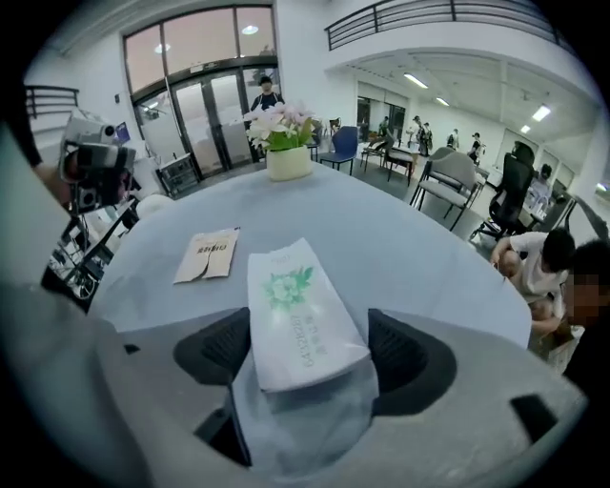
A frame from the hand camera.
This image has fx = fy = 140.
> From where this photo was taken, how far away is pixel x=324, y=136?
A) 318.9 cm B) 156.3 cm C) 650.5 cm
A) 318.9 cm
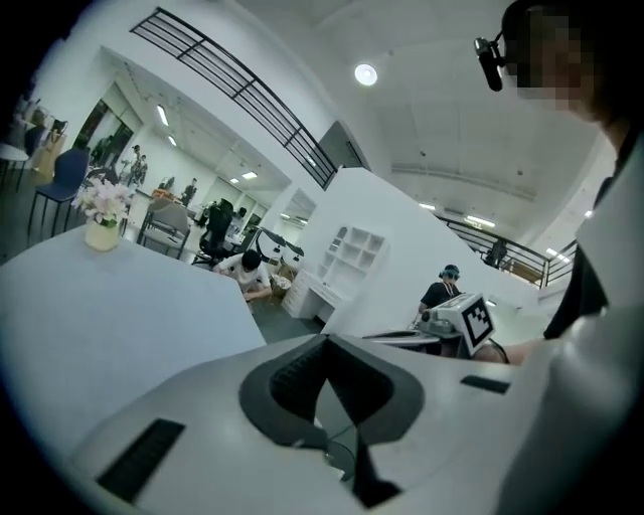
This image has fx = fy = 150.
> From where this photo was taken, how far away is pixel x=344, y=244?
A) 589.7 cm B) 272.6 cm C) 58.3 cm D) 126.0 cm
B) 272.6 cm
